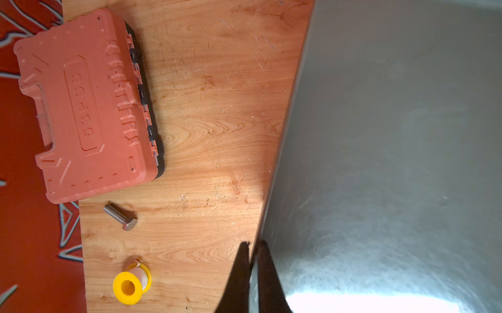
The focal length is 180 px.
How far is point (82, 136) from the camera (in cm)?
27.8
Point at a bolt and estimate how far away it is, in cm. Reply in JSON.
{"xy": [127, 222], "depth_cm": 31.9}
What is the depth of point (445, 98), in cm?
8.3
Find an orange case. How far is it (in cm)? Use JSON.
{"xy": [81, 78], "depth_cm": 27.4}
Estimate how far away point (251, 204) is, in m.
0.309
